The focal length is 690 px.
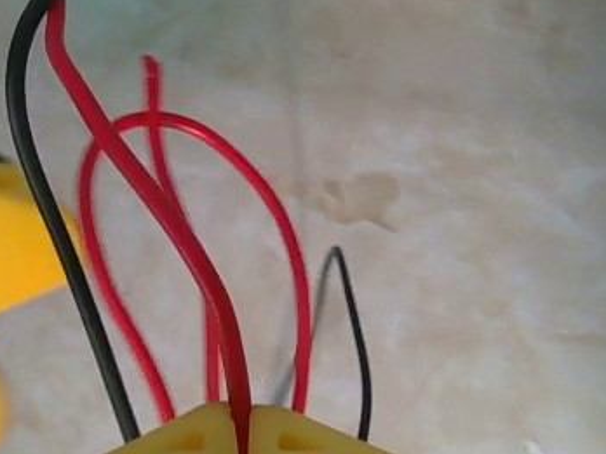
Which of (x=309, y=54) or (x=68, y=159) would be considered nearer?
(x=309, y=54)

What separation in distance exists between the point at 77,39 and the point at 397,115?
0.26m

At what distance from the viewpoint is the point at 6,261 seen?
0.535ft

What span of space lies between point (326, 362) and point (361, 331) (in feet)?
0.07

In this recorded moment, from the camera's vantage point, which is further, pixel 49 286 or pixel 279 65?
pixel 279 65

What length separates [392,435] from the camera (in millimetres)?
305

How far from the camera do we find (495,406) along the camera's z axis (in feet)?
0.94

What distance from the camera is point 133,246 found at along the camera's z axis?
0.40m

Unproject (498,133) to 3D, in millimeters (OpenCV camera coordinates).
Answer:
(84, -41, 302)

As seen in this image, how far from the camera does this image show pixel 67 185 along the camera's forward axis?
441 millimetres

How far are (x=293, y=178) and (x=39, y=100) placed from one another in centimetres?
23.0

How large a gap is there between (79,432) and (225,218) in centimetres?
15.7

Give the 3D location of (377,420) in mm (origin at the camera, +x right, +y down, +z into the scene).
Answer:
(32, 84, 310)

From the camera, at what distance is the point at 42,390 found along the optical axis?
16.57 inches

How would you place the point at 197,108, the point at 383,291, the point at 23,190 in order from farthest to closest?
the point at 197,108 → the point at 383,291 → the point at 23,190

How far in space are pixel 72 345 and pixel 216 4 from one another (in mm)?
225

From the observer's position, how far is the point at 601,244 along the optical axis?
27.6 centimetres

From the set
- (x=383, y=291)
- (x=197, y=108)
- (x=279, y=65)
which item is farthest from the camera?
(x=197, y=108)

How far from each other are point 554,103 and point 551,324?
0.297 feet

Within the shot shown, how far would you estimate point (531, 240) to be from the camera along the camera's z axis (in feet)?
0.95

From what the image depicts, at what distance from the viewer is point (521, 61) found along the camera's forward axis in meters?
0.30

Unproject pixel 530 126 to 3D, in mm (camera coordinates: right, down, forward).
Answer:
(95, -43, 297)

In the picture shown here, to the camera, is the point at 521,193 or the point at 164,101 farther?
the point at 164,101
